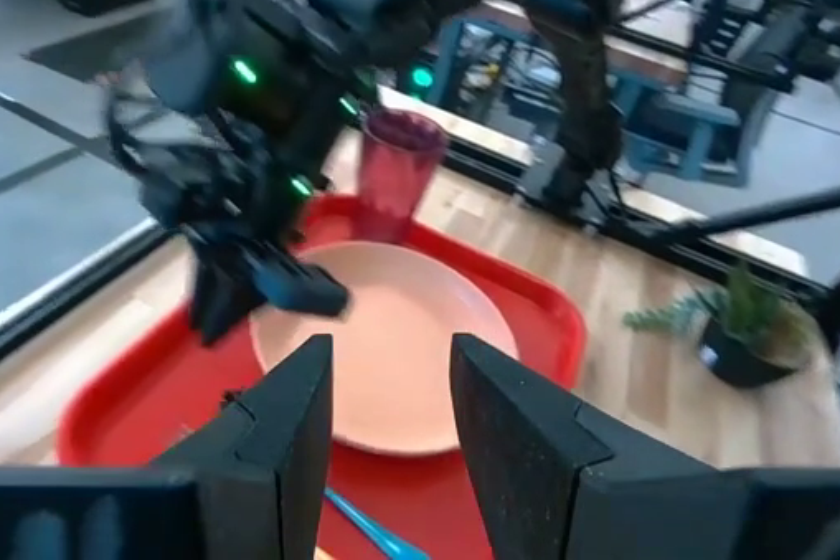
Taking its longest dimension, the cup measures about 140 millimeters.
The breadth of the cup is about 74 millimeters.
The estimated distance from the cup at column 403, row 152 to the tray at column 151, row 400 is 316 millimeters.
Depth comparison of the cup and the tray: the farther is the cup.
